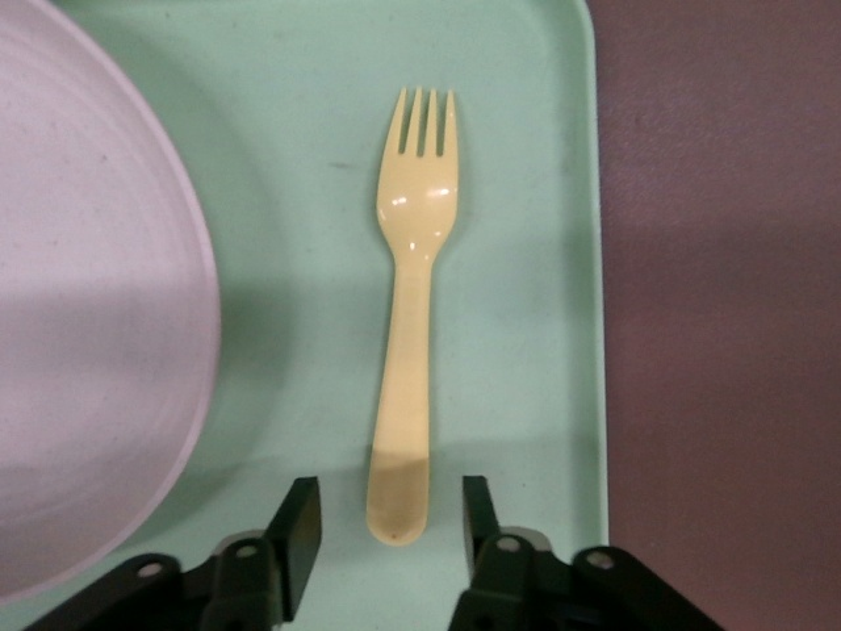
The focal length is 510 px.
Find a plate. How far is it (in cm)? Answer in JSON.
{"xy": [92, 303], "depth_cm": 16.8}
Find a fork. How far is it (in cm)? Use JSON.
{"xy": [410, 303], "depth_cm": 17.1}
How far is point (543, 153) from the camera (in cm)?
16.7
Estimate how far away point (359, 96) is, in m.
0.162
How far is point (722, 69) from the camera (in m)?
0.168
